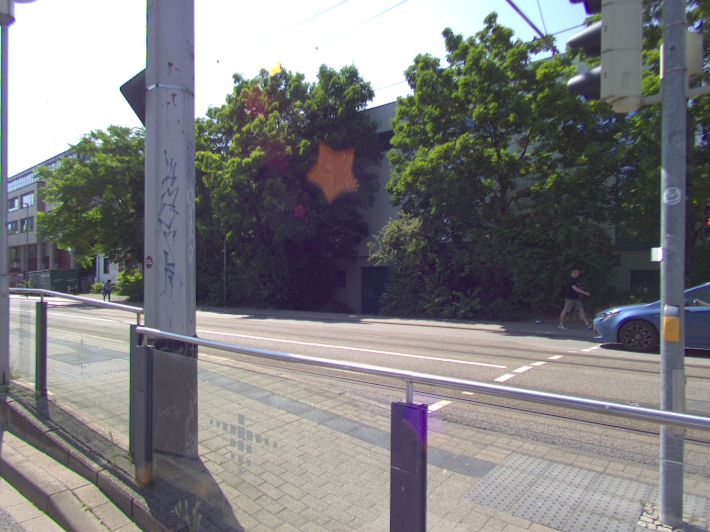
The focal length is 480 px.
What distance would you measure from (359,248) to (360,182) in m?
3.92

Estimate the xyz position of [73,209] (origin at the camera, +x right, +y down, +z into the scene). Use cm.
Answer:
(-1996, -389, 3257)

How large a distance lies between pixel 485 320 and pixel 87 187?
24951 mm

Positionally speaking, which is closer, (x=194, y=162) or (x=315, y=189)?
(x=194, y=162)

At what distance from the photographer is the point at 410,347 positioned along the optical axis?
923 cm

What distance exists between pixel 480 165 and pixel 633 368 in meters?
9.23

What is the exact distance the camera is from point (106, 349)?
754 centimetres

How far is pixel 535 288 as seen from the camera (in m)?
16.1

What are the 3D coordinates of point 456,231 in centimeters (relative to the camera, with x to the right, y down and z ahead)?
(402, -134, 1941)

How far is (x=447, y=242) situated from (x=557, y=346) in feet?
30.6

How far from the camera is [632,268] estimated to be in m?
19.7

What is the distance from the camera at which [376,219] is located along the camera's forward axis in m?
27.1

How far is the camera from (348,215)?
84.3ft

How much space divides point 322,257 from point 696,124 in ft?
89.1

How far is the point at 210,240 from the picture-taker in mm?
26861

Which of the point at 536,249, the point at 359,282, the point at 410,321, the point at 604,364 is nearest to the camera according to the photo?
the point at 604,364

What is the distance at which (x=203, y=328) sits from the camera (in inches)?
504

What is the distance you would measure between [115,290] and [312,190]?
27.7 m

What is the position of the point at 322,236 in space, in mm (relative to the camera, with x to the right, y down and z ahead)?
(-1711, -1520, 24888)

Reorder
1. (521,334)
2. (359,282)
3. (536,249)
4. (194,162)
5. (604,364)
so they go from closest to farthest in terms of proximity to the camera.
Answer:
(194,162) < (604,364) < (521,334) < (536,249) < (359,282)

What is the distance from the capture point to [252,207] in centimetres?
2265

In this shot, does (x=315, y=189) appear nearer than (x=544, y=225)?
No

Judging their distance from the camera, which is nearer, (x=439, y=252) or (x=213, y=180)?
(x=439, y=252)
